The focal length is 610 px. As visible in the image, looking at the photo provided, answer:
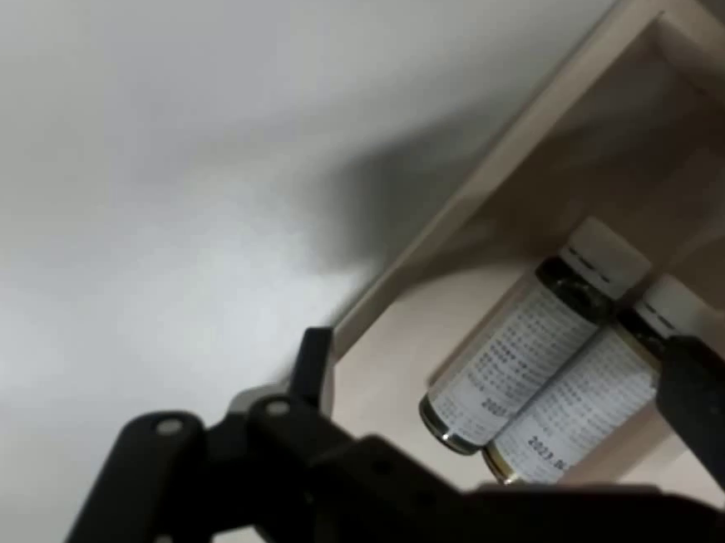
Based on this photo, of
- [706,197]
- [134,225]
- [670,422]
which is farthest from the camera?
[134,225]

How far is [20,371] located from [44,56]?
10.8 centimetres

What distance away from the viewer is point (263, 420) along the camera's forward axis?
0.11 m

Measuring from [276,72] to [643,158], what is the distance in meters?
0.11

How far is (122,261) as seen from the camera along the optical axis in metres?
0.20

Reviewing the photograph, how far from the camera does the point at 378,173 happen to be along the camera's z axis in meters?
0.18

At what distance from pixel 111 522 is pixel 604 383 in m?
0.13

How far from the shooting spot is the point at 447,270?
0.616 feet

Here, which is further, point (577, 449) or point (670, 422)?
point (577, 449)

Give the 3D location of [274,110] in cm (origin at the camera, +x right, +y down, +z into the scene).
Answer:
(-2.6, -4.7, 18.1)

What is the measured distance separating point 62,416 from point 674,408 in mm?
201

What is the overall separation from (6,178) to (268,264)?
0.09 metres

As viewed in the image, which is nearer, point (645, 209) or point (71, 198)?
point (645, 209)

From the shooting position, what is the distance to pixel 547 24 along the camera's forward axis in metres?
0.16

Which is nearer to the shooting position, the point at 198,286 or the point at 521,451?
the point at 521,451

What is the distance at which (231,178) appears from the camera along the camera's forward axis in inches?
7.44

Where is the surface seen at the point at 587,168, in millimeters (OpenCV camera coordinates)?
(65, -30, 173)

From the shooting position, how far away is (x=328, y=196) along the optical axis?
0.612ft

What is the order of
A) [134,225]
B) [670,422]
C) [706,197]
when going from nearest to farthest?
1. [670,422]
2. [706,197]
3. [134,225]

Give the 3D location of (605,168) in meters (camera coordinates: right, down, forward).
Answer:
(0.070, -0.030, 0.173)

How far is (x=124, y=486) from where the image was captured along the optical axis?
0.306 ft

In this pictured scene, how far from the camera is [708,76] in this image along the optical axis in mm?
154

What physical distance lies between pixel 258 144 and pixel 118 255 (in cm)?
6.1
